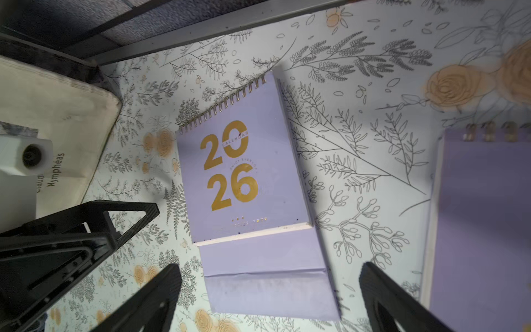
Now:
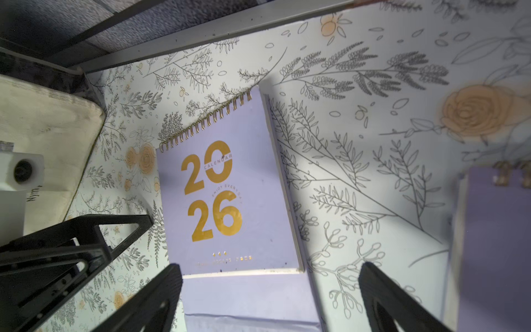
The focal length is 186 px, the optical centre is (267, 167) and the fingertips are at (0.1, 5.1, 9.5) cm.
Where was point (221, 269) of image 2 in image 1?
[239, 231]
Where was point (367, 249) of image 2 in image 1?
[365, 205]
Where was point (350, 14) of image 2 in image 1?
[351, 8]
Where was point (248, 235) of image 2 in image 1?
[263, 199]
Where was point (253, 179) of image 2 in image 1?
[268, 151]
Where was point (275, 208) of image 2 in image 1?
[288, 175]
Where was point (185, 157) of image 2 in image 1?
[204, 137]
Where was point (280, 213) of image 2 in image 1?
[293, 179]
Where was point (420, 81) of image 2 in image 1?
[409, 63]
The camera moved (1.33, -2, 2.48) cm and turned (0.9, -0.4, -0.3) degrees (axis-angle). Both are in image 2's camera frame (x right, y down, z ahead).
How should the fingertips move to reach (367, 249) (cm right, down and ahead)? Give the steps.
In image 1: (365, 205)
Lens distortion: small
Without the rotation = (365, 205) rotated by (-0.9, 0.4, 0.3) degrees = (367, 209)
Shift in y = 209 − 249 = -40 px
Pixels from centre = 209 − 167 = 42 px
Depth = (focal length × move down − pixels from centre × move ahead) / shift = (186 × (-2) − 42 × 2.48) / (-40) = (-372 − 104.16) / (-40) = -476.16 / (-40) = 11.9 cm
Right of the camera ≈ 6.4 cm
Down from the camera ≈ 4.9 cm
Offset = (right, down, depth) − fingertips = (6.4, 4.9, 11.9) − (0.1, 5.1, 9.5) = (6.3, -0.2, 2.4) cm
Would closing now pinch that exact spot? no
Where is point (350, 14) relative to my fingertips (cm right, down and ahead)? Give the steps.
In image 1: (351, 8)
Lens distortion: small
Without the rotation = (351, 8) rotated by (-0.9, 0.4, 0.3) degrees = (352, 13)
Shift in x = 352 − 350 = 2 px, too small to triangulate
Depth by eye ≈ 13.4 cm
Right of the camera ≈ 5.9 cm
Down from the camera ≈ -10.3 cm
Offset = (right, down, depth) − fingertips = (5.9, -10.3, 13.4) − (0.1, 5.1, 9.5) = (5.8, -15.4, 3.9) cm
Would closing now pinch that exact spot? no
